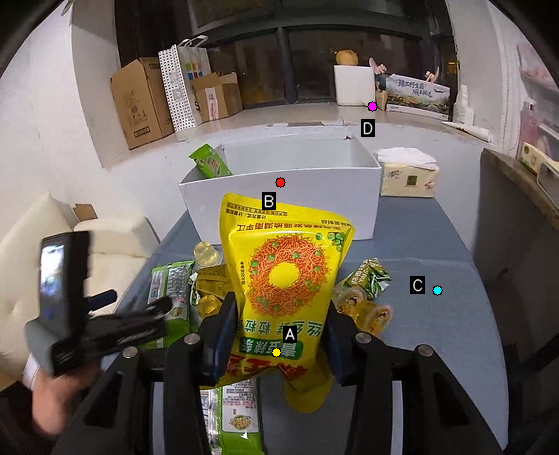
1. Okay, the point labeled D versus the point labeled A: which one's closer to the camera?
Going with the point labeled A.
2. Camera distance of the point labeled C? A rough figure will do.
22 cm from the camera.
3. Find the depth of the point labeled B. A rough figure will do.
Depth: 27 cm.
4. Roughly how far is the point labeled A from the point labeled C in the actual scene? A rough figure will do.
Best guess: 25 cm.
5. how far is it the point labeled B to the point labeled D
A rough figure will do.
Just about 74 cm.
